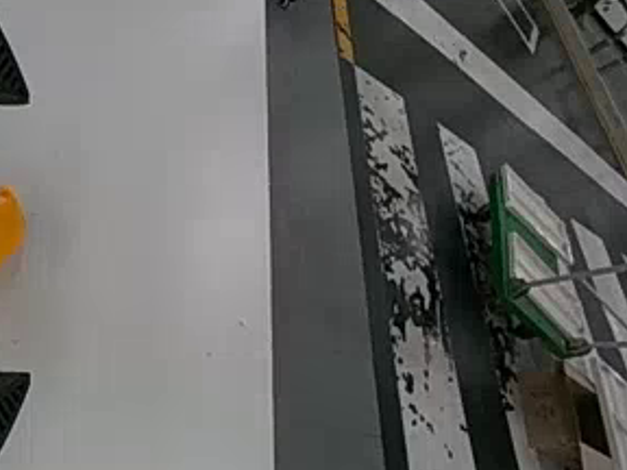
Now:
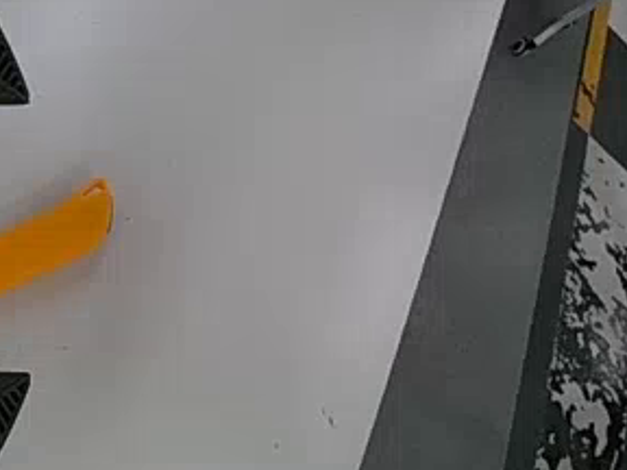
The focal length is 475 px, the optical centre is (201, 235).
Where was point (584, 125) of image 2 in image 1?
[348, 57]
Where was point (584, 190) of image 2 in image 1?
[363, 108]
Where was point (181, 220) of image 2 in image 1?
[76, 206]
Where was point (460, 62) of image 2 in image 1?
[246, 26]
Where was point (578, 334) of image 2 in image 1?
[390, 222]
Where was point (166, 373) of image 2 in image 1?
[108, 329]
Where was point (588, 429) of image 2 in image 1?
[416, 292]
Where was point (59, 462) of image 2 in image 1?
[49, 426]
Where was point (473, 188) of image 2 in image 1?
[284, 128]
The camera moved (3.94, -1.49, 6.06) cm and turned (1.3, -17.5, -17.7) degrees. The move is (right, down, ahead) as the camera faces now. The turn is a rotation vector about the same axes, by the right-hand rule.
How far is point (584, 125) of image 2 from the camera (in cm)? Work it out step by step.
Same point in image 1: (348, 57)
Lens distortion: small
Corrected for the turn = (348, 57) rotated by (-1.3, 17.5, 17.7) degrees = (584, 125)
Shift in x = 584 - 584 = 0 px, too small to triangulate
Depth by eye ≈ 207.2 cm
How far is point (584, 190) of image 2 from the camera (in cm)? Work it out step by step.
Same point in image 1: (363, 108)
Lens distortion: small
Corrected for the turn = (363, 108) rotated by (-1.3, 17.5, 17.7) degrees = (585, 187)
Shift in y = 187 - 190 = -3 px, too small to triangulate
Depth by eye ≈ 193.1 cm
